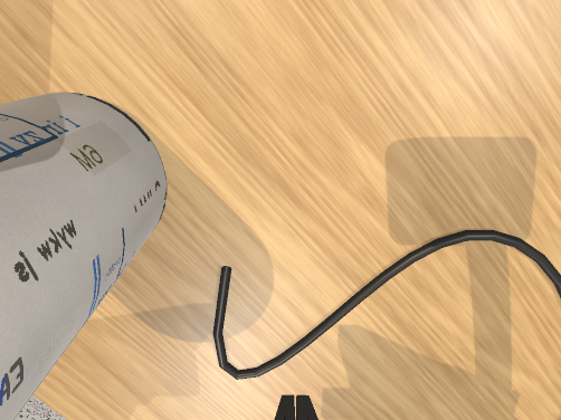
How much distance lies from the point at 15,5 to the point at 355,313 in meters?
0.18

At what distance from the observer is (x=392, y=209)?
0.17 m

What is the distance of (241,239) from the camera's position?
0.17m

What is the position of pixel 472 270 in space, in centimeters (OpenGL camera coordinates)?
(8.1, -2.6, -17.7)

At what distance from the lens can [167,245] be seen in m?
0.18

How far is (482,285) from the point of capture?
17.9 cm

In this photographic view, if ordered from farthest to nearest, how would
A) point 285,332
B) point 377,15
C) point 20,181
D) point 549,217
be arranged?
point 285,332, point 549,217, point 377,15, point 20,181

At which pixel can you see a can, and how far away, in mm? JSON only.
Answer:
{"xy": [21, 254], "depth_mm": 79}

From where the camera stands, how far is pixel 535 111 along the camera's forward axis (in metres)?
0.15

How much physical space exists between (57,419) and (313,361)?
150.7cm

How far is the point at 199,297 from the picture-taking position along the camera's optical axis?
0.19 meters

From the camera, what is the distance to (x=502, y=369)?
196mm

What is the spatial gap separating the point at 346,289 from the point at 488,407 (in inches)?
3.90

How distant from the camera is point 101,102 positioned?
0.15 metres

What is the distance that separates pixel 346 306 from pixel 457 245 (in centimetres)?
5.3

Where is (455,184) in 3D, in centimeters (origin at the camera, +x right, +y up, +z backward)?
(6.8, 1.0, -16.2)

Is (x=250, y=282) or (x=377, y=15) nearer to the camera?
(x=377, y=15)

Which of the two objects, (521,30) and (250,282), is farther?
(250,282)
